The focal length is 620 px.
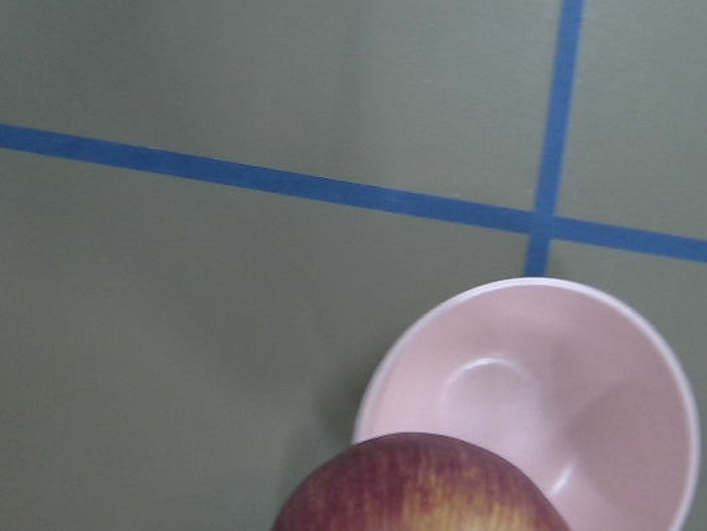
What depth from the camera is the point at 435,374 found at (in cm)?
25.4

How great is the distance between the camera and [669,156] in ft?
0.900

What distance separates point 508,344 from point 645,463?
67mm

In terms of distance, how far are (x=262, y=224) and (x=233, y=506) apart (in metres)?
0.120

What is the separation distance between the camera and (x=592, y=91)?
273mm

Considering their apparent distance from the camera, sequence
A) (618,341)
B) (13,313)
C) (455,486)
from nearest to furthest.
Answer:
(455,486) → (618,341) → (13,313)

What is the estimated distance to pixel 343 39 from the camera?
10.53 inches

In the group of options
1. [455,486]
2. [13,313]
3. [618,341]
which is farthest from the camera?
[13,313]

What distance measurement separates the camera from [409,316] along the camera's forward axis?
26.7cm

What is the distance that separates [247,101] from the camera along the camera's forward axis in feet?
0.872

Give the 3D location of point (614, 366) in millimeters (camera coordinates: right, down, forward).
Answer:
(102, 39, 238)

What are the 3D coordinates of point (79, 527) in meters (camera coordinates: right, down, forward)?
(-0.114, 0.109, 0.263)

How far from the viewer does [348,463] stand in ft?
0.493

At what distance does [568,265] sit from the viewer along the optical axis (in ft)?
0.893

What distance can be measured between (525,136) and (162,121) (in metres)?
0.158

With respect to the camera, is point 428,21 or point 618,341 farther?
point 428,21

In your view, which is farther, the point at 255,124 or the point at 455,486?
the point at 255,124

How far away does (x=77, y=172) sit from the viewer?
0.263m

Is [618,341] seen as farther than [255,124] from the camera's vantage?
No

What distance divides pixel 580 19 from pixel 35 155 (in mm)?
245

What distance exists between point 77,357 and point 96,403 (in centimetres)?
2.1

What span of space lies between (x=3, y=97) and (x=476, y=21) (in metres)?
0.206

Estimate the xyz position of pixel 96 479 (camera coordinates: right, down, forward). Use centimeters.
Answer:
(-10.7, 8.9, 26.3)
